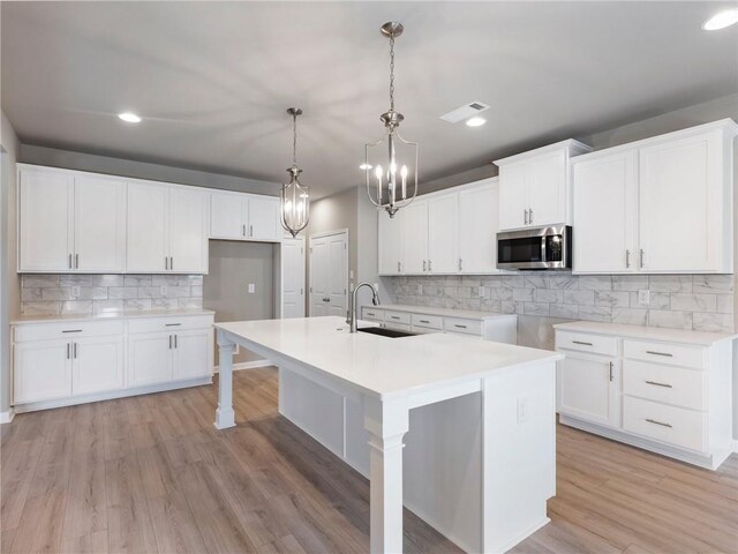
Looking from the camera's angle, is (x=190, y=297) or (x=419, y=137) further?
(x=190, y=297)

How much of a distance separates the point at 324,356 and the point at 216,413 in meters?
1.95

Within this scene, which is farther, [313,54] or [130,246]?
[130,246]

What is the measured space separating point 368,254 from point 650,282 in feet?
11.3

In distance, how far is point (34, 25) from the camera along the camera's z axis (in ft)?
6.87

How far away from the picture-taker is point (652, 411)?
2.80m

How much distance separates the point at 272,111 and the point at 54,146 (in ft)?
8.63

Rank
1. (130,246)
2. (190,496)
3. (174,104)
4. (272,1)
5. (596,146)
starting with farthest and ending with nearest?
1. (130,246)
2. (596,146)
3. (174,104)
4. (190,496)
5. (272,1)

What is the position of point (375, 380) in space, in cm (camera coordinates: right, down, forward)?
(3, 42, 158)

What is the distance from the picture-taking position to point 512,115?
10.7 ft

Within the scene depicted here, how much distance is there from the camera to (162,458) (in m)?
2.78

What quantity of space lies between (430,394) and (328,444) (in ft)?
5.37

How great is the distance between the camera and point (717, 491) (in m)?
2.35

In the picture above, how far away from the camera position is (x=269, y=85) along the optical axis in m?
2.72

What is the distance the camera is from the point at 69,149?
163 inches

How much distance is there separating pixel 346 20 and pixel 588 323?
3.05 metres

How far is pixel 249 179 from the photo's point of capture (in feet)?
17.9

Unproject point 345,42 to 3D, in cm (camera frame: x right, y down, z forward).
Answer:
(-13, -133, 222)

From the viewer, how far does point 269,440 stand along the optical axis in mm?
3076

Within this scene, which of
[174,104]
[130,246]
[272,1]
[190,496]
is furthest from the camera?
[130,246]

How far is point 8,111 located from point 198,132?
1.40 metres

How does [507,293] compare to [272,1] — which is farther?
[507,293]

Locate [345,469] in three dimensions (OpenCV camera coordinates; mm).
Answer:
(-158, 1280, 2605)
